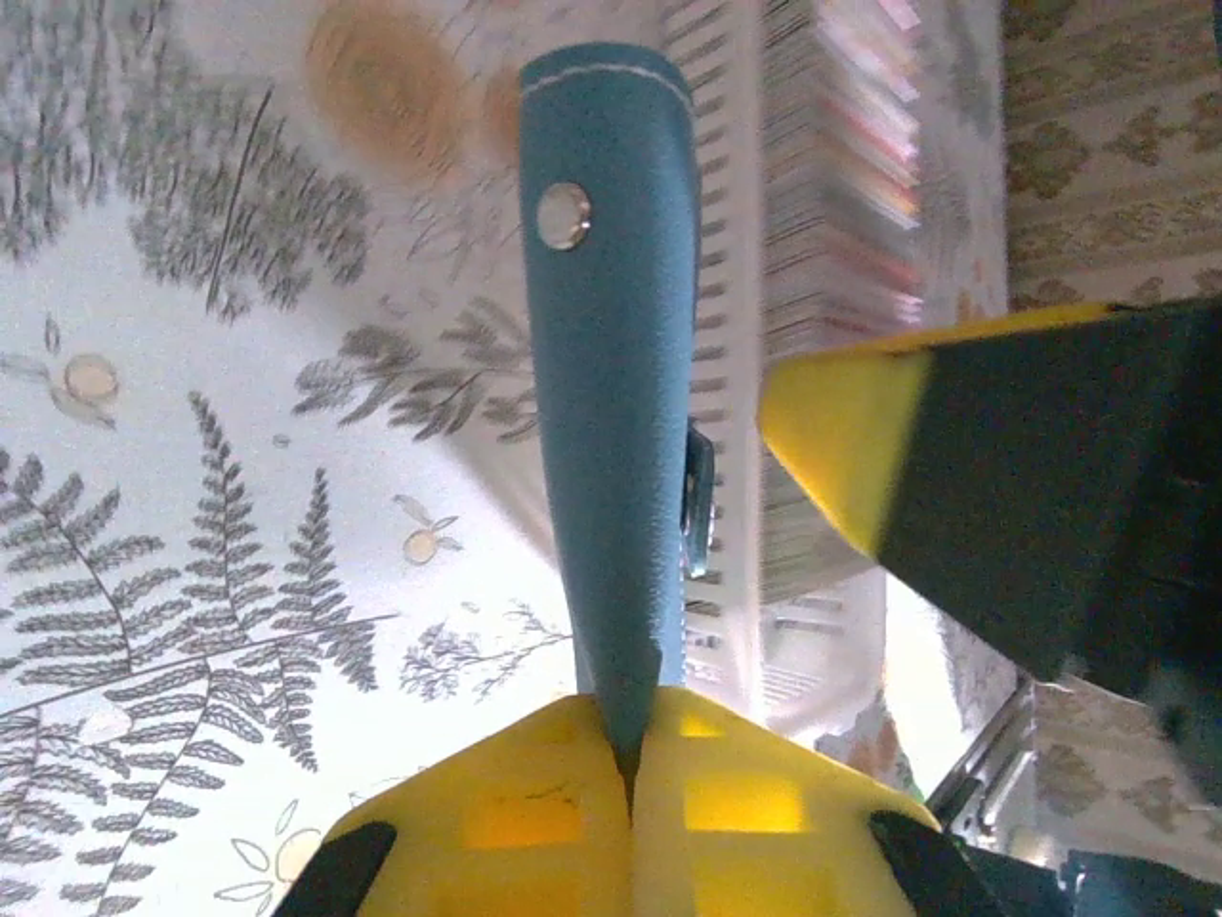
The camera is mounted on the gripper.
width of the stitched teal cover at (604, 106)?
around 0.016 meters
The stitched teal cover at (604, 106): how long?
around 0.071 meters
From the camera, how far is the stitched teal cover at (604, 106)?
around 0.072 meters
